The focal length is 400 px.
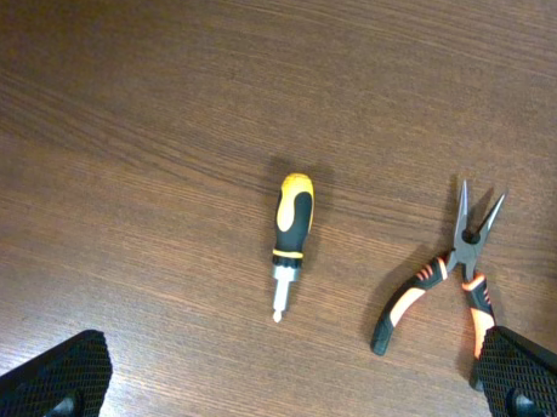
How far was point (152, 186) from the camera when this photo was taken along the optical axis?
1.159 feet

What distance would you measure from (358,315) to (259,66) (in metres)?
0.24

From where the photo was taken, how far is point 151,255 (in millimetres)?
346

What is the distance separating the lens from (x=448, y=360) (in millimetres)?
312

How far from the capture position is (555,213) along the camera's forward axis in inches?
12.46

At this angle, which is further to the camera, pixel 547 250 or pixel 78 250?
pixel 78 250

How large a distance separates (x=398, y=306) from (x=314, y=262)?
0.08m

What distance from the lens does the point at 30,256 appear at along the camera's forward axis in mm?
357

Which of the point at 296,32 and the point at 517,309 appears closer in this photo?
the point at 517,309

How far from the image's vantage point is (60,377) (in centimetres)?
7.8

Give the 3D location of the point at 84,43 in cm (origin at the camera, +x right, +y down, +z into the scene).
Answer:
(-18.1, -15.5, 37.6)

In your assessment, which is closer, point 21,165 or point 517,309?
point 517,309

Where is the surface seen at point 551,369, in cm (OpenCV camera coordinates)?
(5.0, 2.9, 6.9)

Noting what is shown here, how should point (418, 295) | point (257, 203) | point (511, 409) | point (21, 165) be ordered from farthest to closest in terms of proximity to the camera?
1. point (21, 165)
2. point (257, 203)
3. point (418, 295)
4. point (511, 409)

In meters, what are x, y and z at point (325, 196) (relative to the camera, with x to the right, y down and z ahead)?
(0.041, -0.010, 0.337)

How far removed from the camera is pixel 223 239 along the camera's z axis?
0.34 metres

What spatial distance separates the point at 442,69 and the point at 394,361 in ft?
0.83

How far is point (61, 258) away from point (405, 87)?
33.9 cm

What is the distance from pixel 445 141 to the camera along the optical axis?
0.33m

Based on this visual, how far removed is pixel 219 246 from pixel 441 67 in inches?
9.85

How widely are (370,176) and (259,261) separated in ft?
0.39

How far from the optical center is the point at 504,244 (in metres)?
0.32

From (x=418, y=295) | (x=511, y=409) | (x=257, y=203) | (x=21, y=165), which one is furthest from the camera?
(x=21, y=165)
